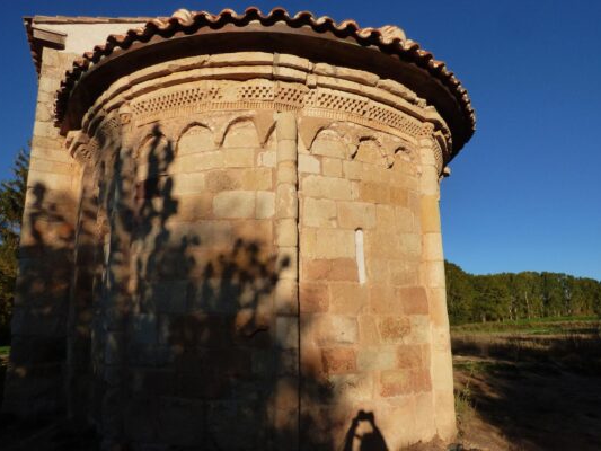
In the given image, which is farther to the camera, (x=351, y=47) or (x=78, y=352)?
(x=78, y=352)

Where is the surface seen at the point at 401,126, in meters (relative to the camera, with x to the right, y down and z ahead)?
(1.32, -1.28, 5.24)

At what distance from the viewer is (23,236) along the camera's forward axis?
22.0 ft

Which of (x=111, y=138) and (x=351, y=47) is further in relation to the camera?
(x=111, y=138)

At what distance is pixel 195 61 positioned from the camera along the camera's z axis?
14.6ft

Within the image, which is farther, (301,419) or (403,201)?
(403,201)

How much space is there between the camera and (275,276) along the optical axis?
13.4 feet

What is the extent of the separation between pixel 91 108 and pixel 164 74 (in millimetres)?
1564

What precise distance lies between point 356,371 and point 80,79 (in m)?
4.93

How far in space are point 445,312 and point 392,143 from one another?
7.22 feet

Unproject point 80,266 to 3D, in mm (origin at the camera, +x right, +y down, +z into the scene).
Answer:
(-3190, 597, 5691)

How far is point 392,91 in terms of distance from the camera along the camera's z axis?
4.98 m

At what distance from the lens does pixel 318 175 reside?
447cm

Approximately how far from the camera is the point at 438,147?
592cm

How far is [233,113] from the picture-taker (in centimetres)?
448

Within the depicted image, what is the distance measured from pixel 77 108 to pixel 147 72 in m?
1.89

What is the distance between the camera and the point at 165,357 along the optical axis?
4.13 meters

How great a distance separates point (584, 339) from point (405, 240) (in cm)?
1888

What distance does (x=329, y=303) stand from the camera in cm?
421

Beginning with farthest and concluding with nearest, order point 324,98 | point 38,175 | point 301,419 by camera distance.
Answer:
point 38,175 → point 324,98 → point 301,419

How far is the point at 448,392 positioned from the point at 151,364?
11.3ft

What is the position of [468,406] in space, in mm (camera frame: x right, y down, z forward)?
(2712, 2925, 6561)

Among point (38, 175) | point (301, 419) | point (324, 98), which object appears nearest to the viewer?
point (301, 419)
